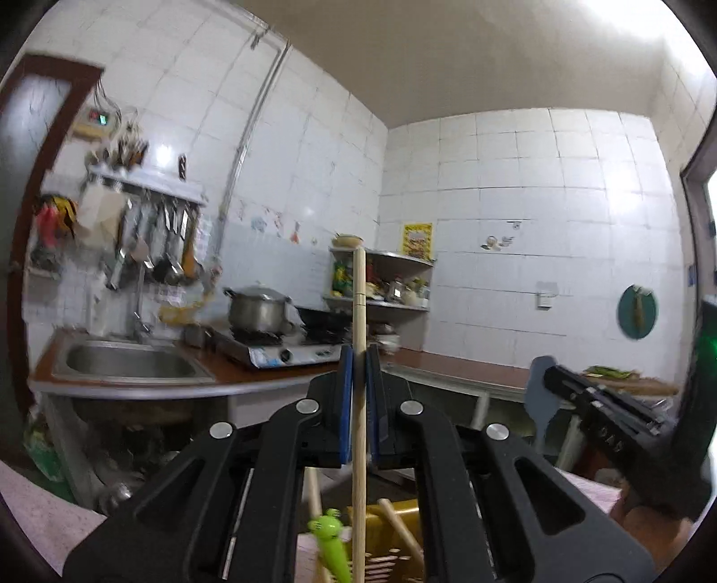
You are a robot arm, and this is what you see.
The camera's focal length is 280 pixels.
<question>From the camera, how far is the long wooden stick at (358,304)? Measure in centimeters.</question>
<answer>About 14.6 cm</answer>
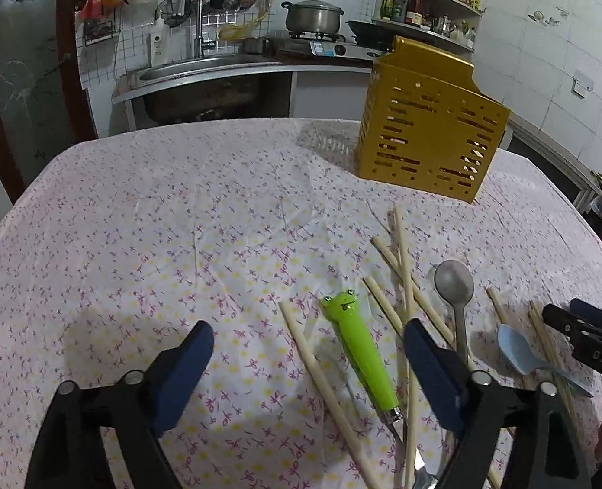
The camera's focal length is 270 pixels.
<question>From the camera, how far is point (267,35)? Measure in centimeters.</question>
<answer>About 110.1 cm</answer>
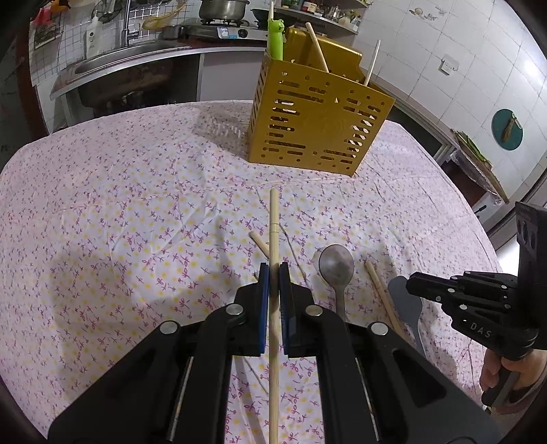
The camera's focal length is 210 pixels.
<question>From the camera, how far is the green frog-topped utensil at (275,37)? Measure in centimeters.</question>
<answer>About 17.7 cm</answer>
